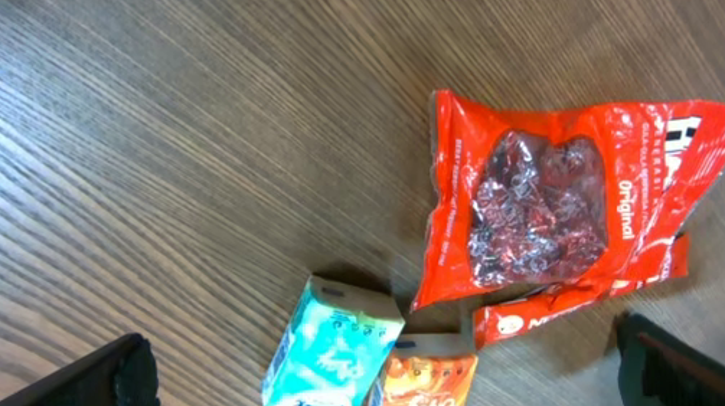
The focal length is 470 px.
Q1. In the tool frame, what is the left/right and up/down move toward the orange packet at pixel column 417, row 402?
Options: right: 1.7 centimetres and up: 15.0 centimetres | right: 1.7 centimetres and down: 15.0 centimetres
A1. right: 1.7 centimetres and down: 15.0 centimetres

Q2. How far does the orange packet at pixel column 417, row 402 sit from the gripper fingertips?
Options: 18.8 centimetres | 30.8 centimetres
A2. 18.8 centimetres

